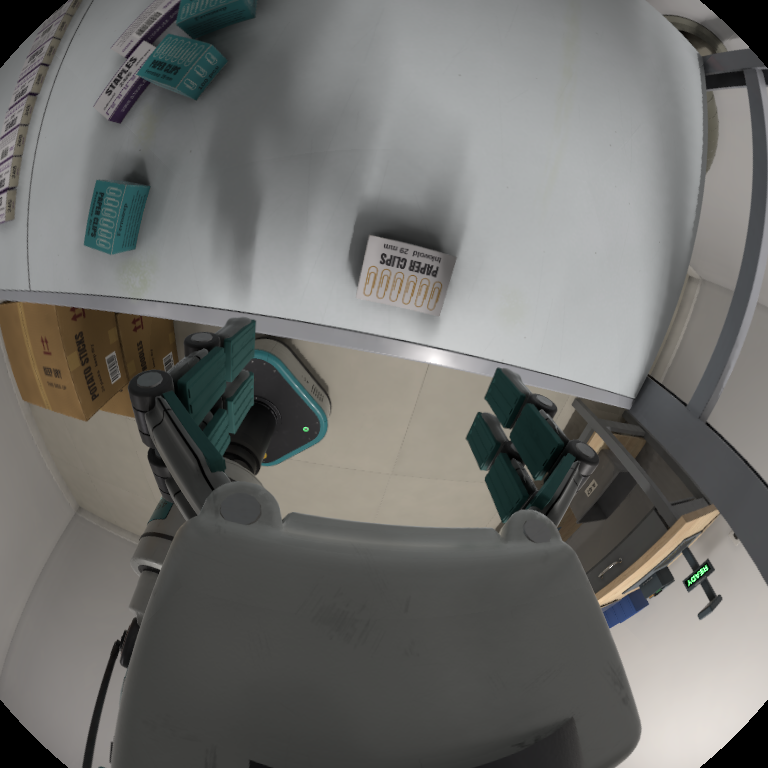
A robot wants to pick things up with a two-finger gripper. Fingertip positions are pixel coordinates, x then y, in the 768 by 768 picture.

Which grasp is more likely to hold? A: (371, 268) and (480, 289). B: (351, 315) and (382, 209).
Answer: B

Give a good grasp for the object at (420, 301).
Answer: [[391, 314], [414, 227]]

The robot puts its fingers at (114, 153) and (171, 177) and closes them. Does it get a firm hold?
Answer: No

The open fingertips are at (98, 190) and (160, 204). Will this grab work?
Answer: Yes

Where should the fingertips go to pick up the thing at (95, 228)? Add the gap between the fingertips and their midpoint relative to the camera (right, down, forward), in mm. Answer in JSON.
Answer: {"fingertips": [[116, 169], [132, 263]], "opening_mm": 84, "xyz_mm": [-202, -130, 142]}

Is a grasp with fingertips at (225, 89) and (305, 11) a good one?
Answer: No

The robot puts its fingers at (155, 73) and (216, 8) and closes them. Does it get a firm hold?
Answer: No

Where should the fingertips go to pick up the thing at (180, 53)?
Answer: [[162, 102], [212, 39]]

